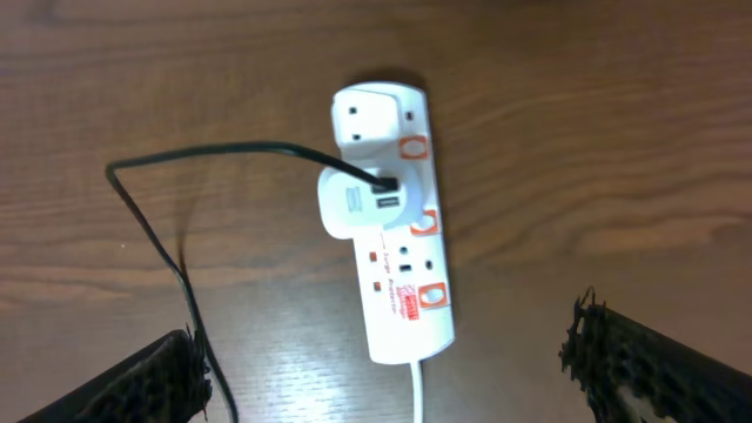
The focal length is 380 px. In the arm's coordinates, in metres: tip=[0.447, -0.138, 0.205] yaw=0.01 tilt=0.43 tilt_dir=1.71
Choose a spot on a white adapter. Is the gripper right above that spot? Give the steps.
White adapter: pixel (388, 219)
Going straight down, the gripper lands at: (387, 256)
Offset right in the picture ≈ 0.001 m
Offset up in the picture ≈ 0.029 m
Picture right, in the arm's axes = (cos(yaw), sin(yaw)) = (cos(0.01), sin(0.01)) = (1.000, 0.010)
Picture up, in the arm's axes = (-sin(yaw), cos(yaw)) = (-0.010, 1.000)
Move = offset right × picture right + offset up × picture up = 0.001 × (1.000, 0.010) + 0.029 × (-0.010, 1.000) = (0.001, 0.029) m
New position = tip + move = (0.447, -0.138) + (0.001, 0.029) = (0.448, -0.109) m
Distance to move = √(0.001² + 0.029²) = 0.029 m
Lined up (within 0.02 m)? 0.029 ≥ 0.02, so no
